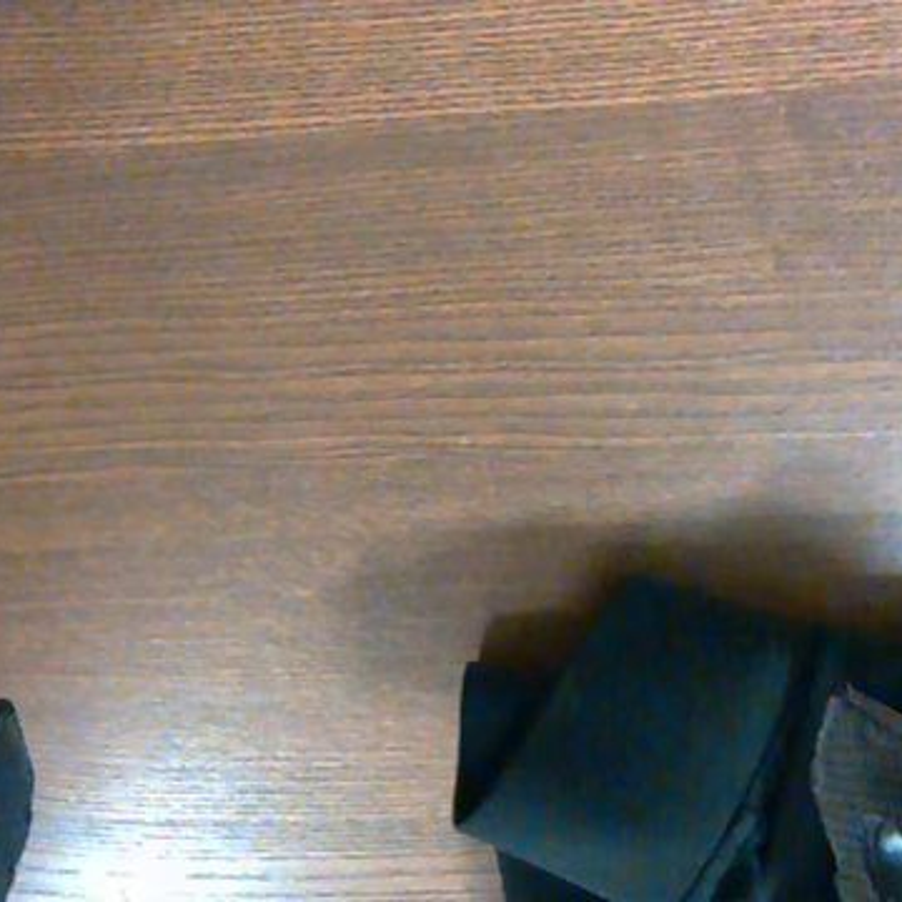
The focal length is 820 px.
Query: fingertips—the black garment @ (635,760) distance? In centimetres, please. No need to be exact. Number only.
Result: 16
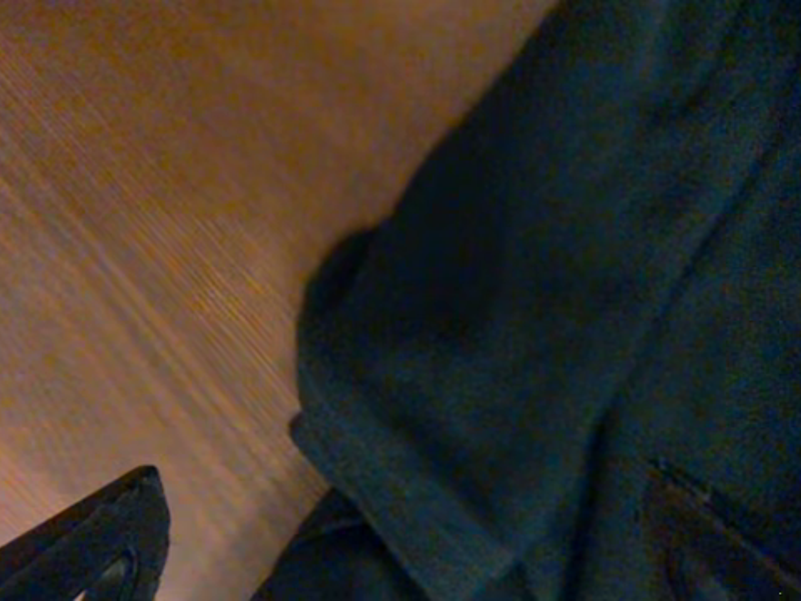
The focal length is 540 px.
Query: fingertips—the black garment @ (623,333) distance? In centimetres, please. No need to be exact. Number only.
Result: 11
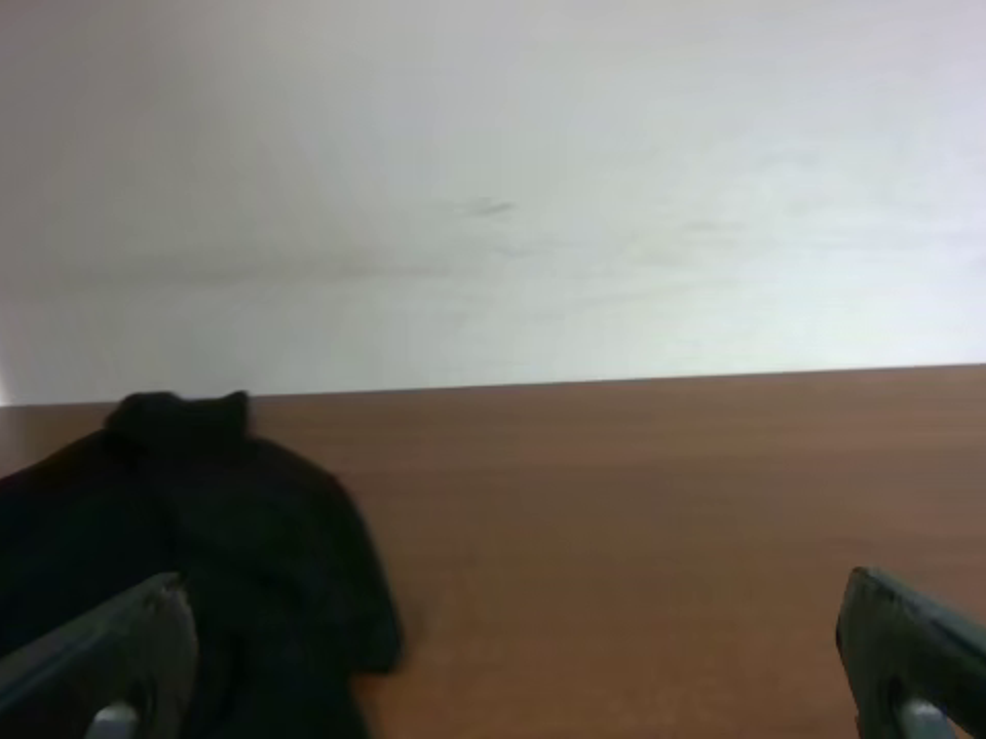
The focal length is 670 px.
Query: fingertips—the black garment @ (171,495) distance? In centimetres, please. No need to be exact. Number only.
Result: 42
